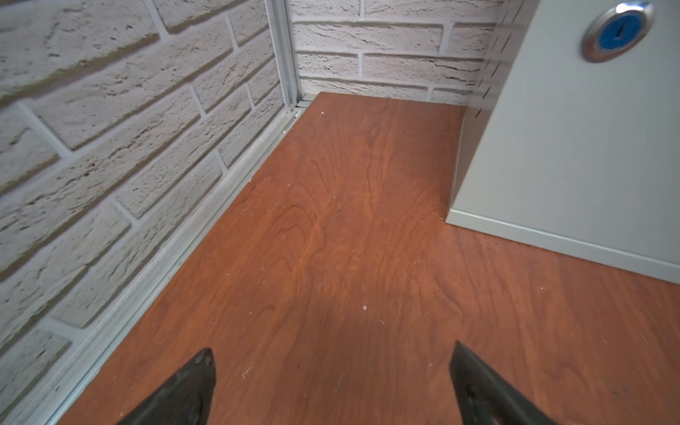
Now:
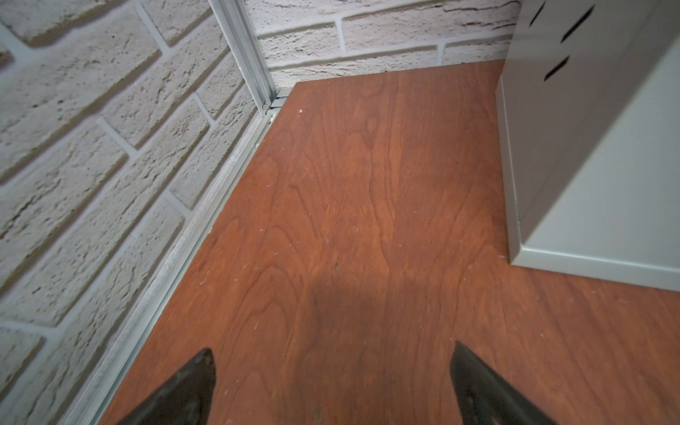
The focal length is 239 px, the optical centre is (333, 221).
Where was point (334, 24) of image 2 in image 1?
[356, 56]
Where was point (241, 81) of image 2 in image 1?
[277, 81]
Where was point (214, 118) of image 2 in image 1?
[254, 104]
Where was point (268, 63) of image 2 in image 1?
[300, 72]
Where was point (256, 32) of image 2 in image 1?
[296, 48]
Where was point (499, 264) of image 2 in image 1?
[438, 222]
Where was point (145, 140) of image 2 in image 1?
[211, 107]
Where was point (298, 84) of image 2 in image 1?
[321, 93]
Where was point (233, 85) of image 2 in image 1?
[271, 83]
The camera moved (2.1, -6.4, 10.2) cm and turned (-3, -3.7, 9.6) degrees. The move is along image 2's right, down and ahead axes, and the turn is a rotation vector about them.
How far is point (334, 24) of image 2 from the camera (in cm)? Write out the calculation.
Same point in image 1: (356, 56)
Lens distortion: small, but non-square pixels can throw off triangulation
Estimated depth: about 35.2 cm
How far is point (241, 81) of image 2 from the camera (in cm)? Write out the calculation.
Same point in image 1: (277, 81)
Lens distortion: small, but non-square pixels can throw off triangulation
Estimated depth: about 40.8 cm
